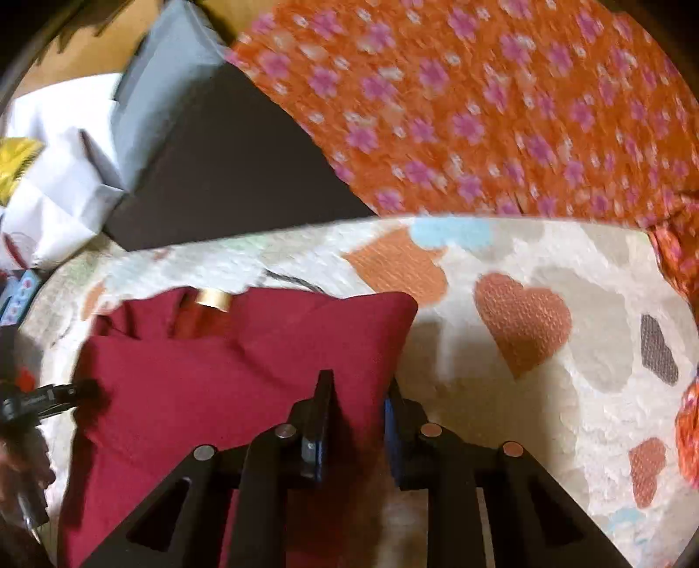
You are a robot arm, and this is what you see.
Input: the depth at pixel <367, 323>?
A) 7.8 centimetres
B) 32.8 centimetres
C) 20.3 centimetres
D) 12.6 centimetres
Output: D)
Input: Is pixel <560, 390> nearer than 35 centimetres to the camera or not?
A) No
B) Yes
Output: B)
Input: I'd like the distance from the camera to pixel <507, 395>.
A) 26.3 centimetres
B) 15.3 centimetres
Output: B)
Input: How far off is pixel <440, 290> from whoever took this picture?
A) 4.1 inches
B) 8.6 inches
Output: B)
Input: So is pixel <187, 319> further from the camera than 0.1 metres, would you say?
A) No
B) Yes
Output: B)
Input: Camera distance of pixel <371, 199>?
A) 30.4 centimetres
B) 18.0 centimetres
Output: A)
